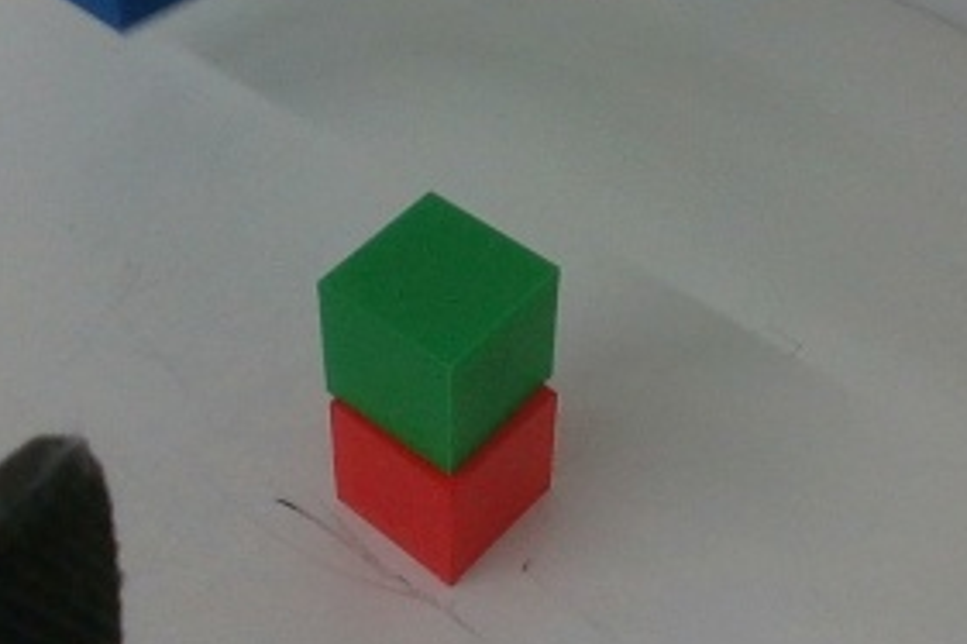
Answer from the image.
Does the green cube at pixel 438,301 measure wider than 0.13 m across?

no

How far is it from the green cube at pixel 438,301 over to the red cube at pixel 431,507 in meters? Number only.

0.08

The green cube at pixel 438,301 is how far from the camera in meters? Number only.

0.44

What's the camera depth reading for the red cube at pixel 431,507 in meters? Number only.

0.48

